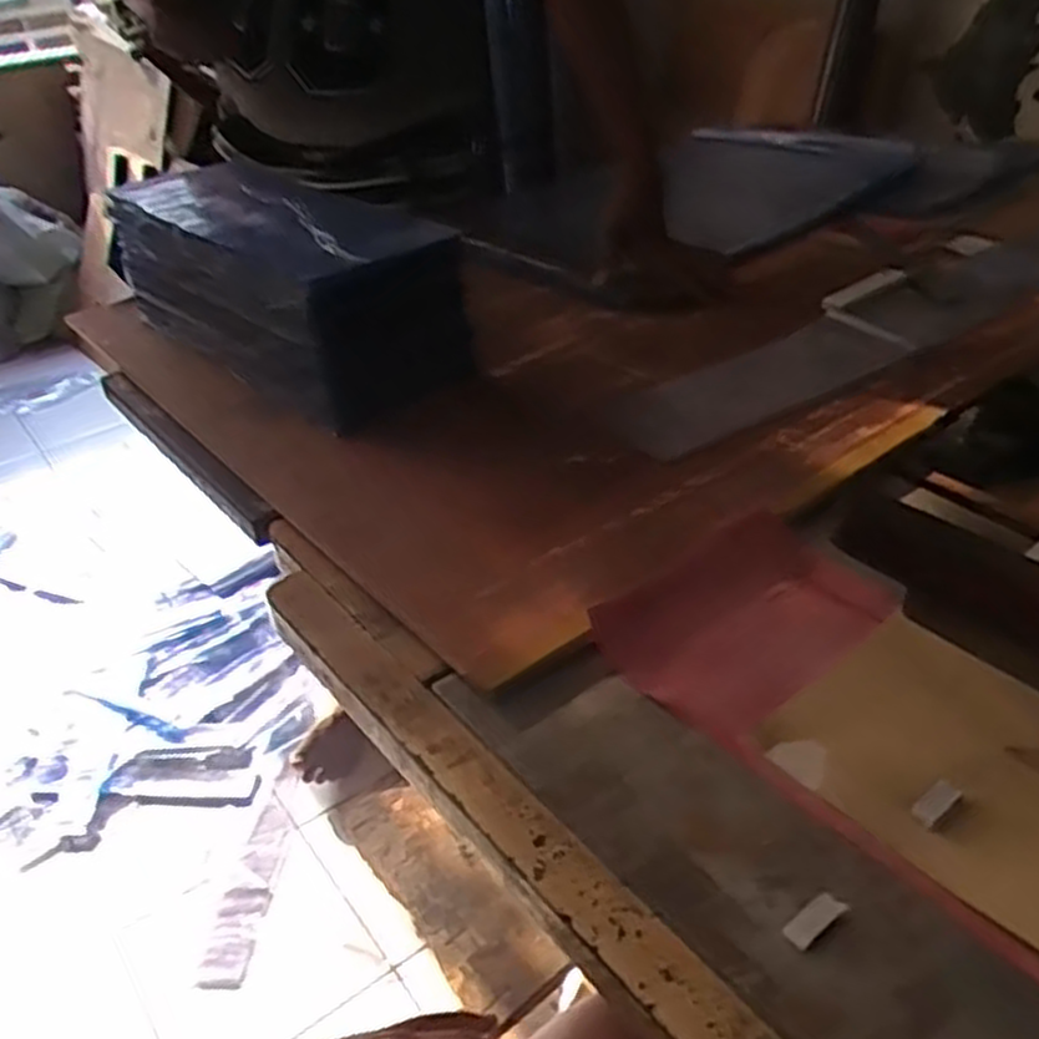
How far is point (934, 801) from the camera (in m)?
0.474
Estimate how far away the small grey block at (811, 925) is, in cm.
42.9
